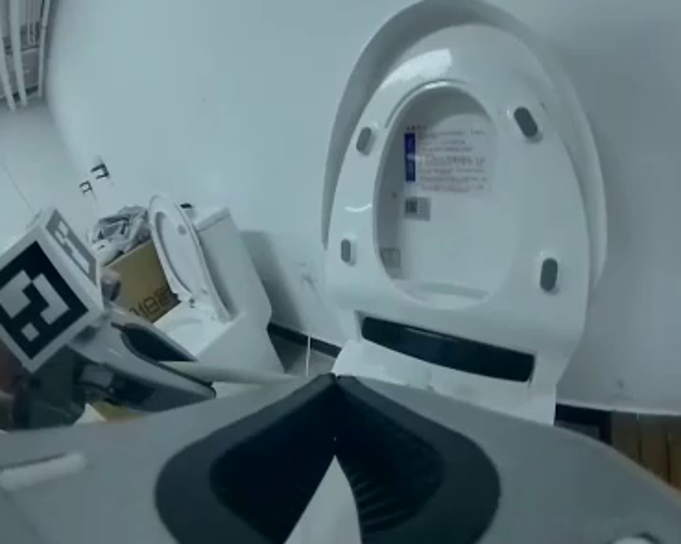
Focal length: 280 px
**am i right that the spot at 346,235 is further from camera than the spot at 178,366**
yes

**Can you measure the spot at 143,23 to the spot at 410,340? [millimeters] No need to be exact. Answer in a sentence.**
A string stretched from the spot at 143,23 to the spot at 410,340 would measure 1242 mm.

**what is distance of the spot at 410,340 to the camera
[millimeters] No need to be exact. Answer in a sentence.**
The spot at 410,340 is at a depth of 422 mm.

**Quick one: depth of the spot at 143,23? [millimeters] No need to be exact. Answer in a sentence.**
The picture puts the spot at 143,23 at a depth of 610 mm.

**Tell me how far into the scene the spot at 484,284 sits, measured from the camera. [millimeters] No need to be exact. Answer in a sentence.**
The distance between the lens and the spot at 484,284 is 370 mm.

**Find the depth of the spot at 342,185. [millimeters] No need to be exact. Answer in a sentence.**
Seen from the camera, the spot at 342,185 lies at a depth of 382 mm.

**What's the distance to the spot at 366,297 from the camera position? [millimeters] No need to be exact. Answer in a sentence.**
Seen from the camera, the spot at 366,297 lies at a depth of 407 mm.

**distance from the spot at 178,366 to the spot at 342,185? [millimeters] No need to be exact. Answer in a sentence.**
A string stretched from the spot at 178,366 to the spot at 342,185 would measure 300 mm.

